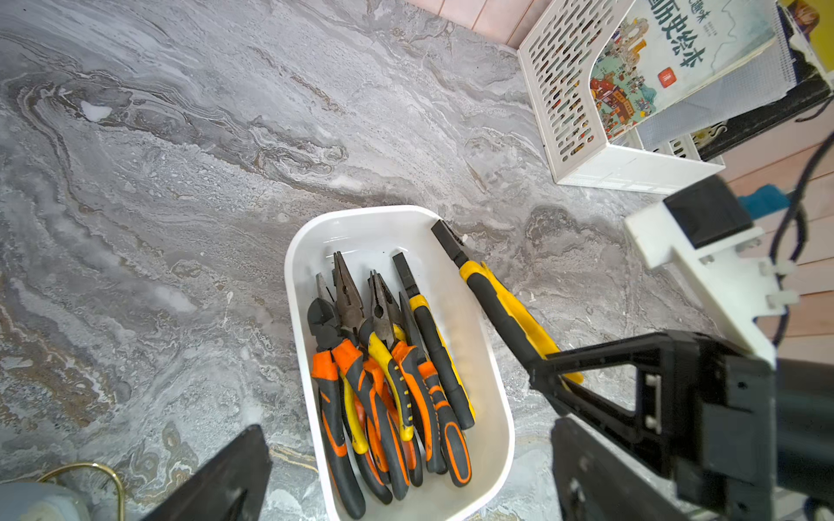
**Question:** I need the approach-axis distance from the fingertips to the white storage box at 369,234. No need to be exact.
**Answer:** Around 0.21 m to go.

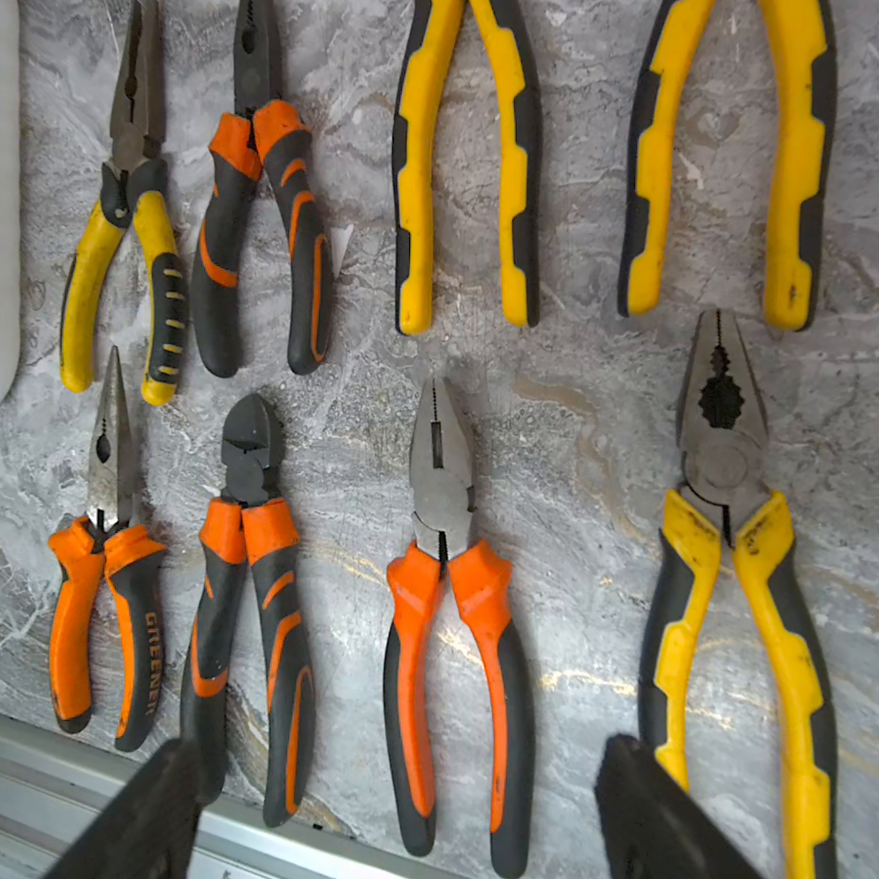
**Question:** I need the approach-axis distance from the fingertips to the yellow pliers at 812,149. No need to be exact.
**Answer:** Around 0.12 m to go.

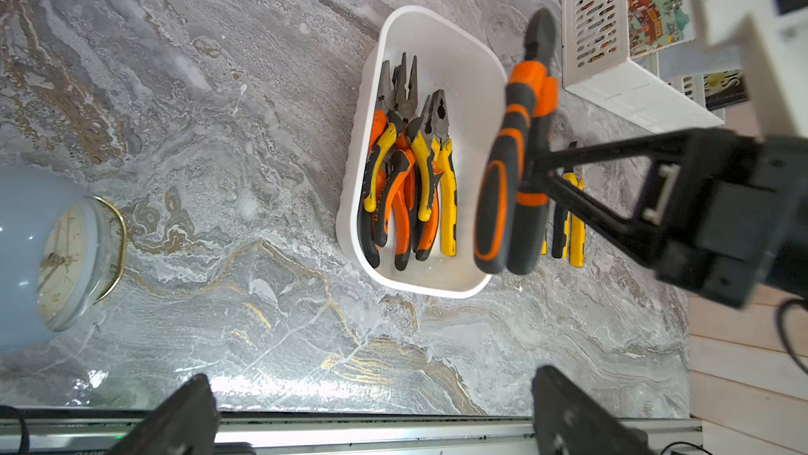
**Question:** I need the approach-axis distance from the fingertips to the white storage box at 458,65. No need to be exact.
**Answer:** Around 0.33 m to go.

